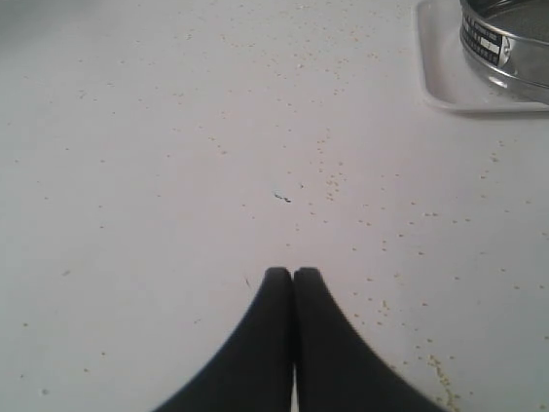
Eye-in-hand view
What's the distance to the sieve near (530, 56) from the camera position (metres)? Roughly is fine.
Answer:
0.33
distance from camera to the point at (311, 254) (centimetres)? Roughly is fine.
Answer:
29
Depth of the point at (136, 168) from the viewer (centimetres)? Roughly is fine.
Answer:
38
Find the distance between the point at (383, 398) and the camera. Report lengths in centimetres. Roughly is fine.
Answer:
7
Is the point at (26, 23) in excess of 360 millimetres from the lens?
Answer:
Yes.
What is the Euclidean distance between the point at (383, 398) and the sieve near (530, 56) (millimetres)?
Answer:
338
